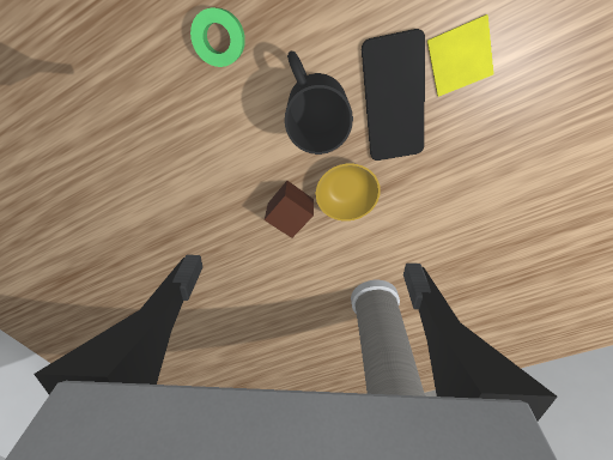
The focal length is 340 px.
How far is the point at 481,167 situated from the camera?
0.50 meters

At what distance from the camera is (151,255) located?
59.9cm

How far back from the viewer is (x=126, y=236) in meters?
0.58

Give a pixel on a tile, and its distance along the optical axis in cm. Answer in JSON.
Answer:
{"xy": [461, 55], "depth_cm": 41.6}

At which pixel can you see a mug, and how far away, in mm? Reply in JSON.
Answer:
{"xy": [316, 110], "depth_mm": 453}

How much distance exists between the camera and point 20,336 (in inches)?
28.50

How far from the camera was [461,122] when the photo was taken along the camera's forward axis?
0.46m

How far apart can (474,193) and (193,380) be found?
2.416ft

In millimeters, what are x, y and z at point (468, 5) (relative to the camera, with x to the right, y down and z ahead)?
(189, -261, 390)

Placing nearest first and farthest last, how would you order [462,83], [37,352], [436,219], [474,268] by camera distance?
[462,83] < [436,219] < [474,268] < [37,352]

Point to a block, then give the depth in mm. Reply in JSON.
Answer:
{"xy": [290, 210], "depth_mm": 484}

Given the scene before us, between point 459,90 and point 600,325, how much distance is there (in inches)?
23.78

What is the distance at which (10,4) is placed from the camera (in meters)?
0.39

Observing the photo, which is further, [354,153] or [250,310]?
[250,310]

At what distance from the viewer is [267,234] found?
0.57 metres

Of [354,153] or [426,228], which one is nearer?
[354,153]

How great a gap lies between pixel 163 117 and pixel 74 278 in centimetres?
38.0

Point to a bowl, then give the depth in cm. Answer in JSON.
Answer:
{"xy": [347, 192], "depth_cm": 52.1}

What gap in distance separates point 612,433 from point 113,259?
189.6 cm

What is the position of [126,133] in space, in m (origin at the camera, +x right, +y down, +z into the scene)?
(-0.256, -0.137, 0.477)

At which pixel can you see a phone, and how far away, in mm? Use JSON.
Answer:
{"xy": [395, 94], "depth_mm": 437}

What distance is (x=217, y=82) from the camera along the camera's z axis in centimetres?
43.8
